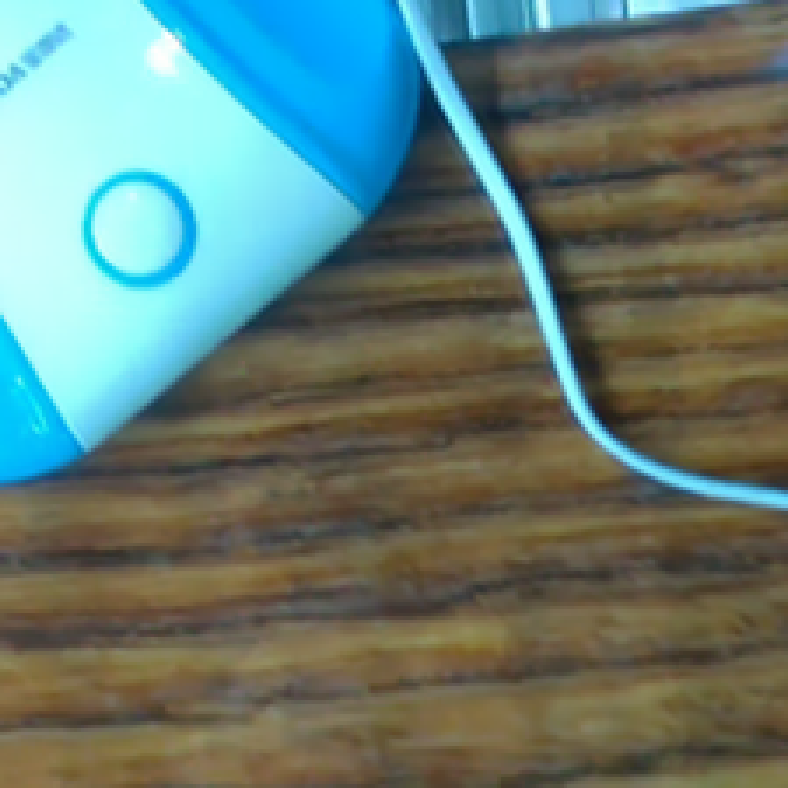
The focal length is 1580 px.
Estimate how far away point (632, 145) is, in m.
0.394
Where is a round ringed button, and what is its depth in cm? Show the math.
Pixel: (138, 225)
Endpoints: (98, 188), (183, 272)
Size in pixels = sqrt((183 - 98)**2 + (272 - 188)**2) = 120 px
Physical size ~ 2.7 cm
Depth = focal length * physical size / size in pixels = 1580 * 2.7 / 120 = 35.5 cm
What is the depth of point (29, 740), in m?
0.400
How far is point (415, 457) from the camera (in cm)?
39.5
